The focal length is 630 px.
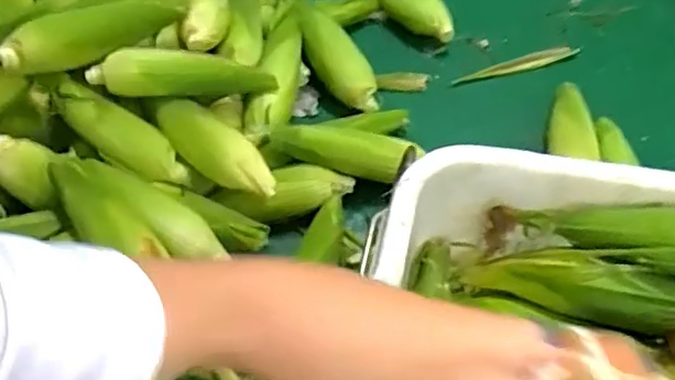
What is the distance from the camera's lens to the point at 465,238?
2.092 feet

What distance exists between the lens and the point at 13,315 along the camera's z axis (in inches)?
8.83

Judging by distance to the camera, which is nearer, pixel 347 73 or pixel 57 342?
pixel 57 342

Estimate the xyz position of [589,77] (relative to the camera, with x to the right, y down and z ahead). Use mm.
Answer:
(397, -177, 1044)

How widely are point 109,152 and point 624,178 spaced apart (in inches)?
22.78

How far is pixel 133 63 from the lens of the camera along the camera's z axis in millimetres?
789

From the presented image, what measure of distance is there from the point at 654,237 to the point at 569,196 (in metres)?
0.075

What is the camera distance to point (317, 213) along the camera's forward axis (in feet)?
2.728

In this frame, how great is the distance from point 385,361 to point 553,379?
0.109 metres

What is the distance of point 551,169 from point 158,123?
47.9 cm

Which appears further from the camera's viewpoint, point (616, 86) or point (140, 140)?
point (616, 86)

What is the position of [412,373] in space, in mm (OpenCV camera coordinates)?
(46, 114, 393)

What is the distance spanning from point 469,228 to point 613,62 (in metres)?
0.571

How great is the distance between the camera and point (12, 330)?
0.725 feet

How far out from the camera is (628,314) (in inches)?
22.28

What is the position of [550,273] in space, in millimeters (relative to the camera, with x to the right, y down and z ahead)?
(190, 76, 582)

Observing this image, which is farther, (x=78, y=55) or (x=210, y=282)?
(x=78, y=55)

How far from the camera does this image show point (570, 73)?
1052 mm

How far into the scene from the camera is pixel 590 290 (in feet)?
1.878

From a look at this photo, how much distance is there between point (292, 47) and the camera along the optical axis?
90.3cm

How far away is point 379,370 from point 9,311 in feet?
0.740

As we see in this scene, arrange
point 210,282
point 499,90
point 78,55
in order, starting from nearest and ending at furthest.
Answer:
point 210,282
point 78,55
point 499,90

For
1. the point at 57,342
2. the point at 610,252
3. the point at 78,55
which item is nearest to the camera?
the point at 57,342
